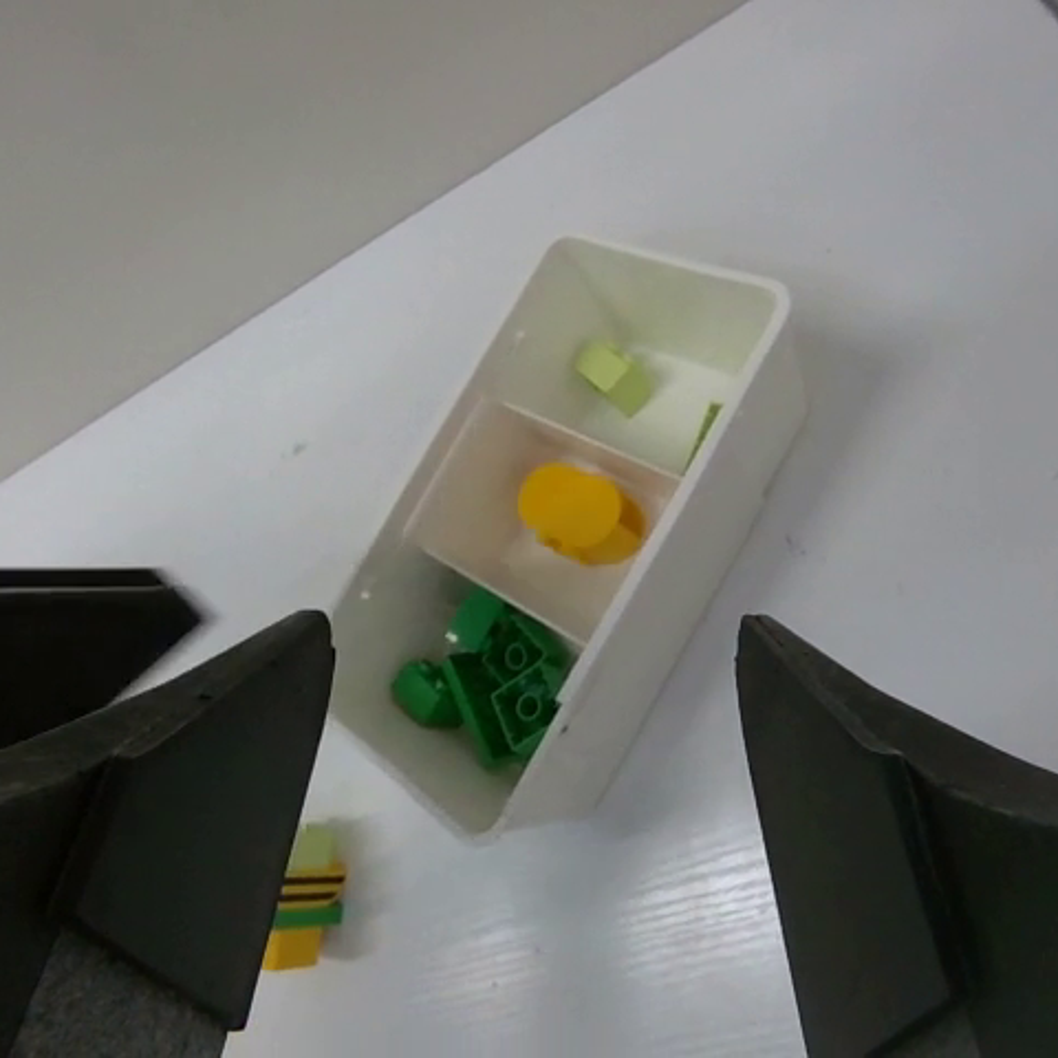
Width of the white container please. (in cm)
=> 15.6
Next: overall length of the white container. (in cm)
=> 26.7
